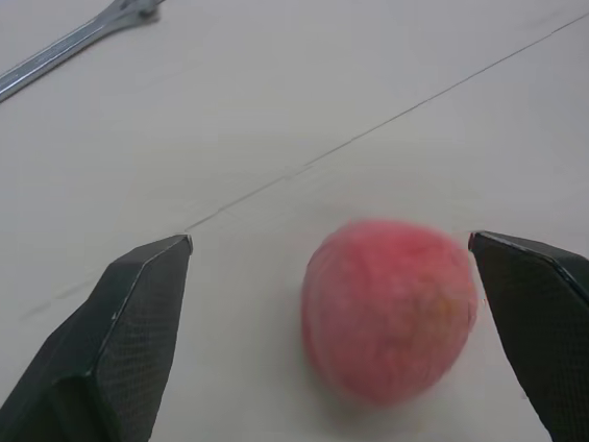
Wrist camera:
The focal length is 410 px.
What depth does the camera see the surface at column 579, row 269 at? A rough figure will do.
72mm
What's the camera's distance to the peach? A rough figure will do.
110mm
